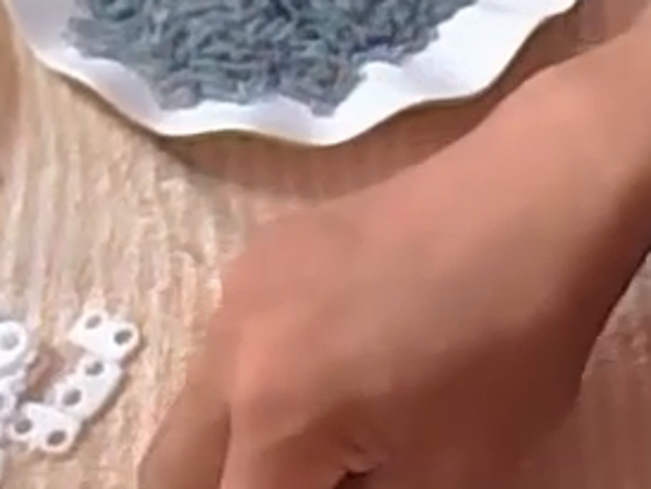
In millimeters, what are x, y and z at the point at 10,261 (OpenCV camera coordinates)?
(-89, 5, 428)

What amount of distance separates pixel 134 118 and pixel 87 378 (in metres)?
0.079

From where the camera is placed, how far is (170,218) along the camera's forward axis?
42.5 cm

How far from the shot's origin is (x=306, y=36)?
1.443 ft

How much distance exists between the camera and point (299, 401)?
302 millimetres

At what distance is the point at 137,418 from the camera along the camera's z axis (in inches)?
15.76

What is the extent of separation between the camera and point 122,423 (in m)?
0.400

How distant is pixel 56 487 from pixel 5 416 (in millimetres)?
25

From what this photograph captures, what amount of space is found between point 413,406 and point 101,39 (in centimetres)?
18.6

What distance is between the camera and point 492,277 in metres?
0.317

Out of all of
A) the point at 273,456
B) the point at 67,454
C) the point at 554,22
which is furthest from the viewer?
the point at 554,22

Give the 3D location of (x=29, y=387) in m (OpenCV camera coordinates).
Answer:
(-0.080, 0.039, 0.405)

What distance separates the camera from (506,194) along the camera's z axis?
331 millimetres

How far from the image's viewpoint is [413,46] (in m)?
0.436

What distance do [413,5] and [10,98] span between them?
0.412 ft

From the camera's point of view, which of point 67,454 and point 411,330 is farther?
point 67,454

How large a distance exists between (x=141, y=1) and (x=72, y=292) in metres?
0.093

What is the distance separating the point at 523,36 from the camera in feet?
1.419

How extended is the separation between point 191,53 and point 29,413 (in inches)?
4.56

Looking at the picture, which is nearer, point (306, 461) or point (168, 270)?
point (306, 461)

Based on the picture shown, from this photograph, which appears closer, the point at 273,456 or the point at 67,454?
the point at 273,456

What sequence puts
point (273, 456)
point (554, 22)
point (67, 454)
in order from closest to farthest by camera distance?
point (273, 456) < point (67, 454) < point (554, 22)

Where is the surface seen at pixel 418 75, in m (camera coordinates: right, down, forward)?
(0.028, -0.051, 0.427)
